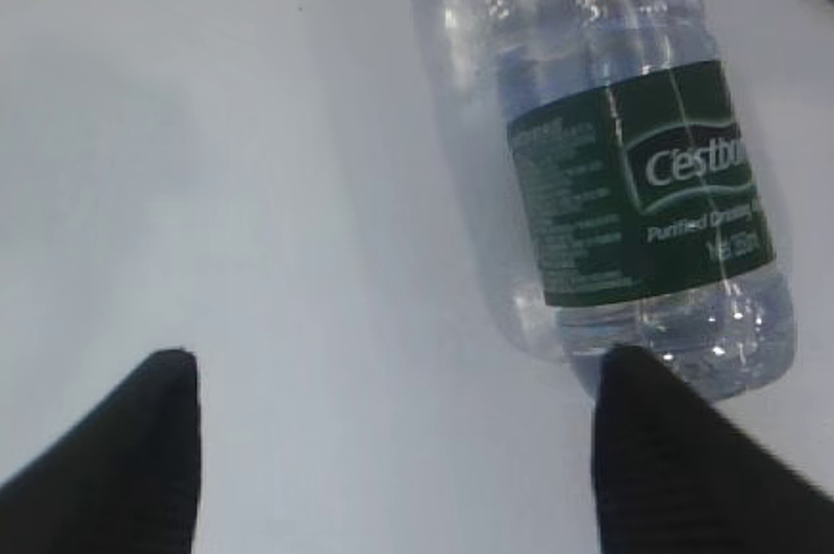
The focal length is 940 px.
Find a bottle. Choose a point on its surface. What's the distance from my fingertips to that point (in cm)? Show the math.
Where the fingertips would meet: pixel (397, 414), depth ≈ 12.0 cm
Bottle: pixel (643, 209), depth ≈ 23.0 cm
Ahead = object depth − fingertip depth = 23.0 − 12.0 = 11.0 cm
Right of the fingertips ≈ 6.2 cm
Down from the fingertips ≈ -2.2 cm
Straight-line distance = √(ahead² + right² + down²) = √(11.0² + 6.2² + (-2.2)²) = 12.8 cm
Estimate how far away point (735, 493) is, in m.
0.08
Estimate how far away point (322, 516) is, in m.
0.29
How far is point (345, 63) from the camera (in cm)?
29.0
